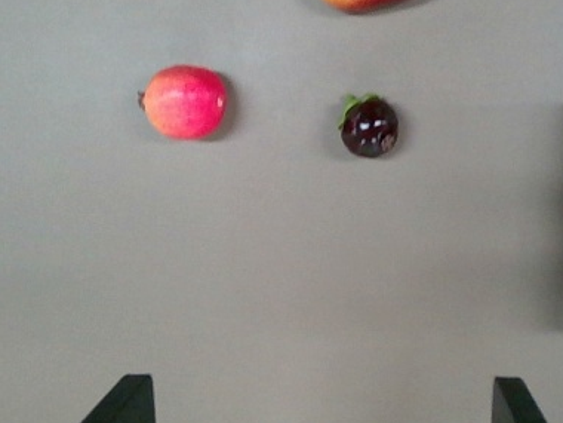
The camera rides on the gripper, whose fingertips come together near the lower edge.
What is the distance that the fingertips are from the pinkish-red round fruit at x=184, y=97 (cm)? Round it. Answer in JSON.
=> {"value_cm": 44}
Should the arm shift up or down, in the image from its camera, to be aimed at the small dark fruit at x=369, y=122? Answer in JSON.
=> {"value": "up"}
Is the small dark fruit at x=369, y=122 right of the gripper or left of it? Answer in JSON.
=> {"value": "right"}
Looking down the gripper's axis, how far ahead of the tips is the small dark fruit at x=369, y=122 (cm)? Round it. Answer in JSON.
=> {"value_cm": 41}
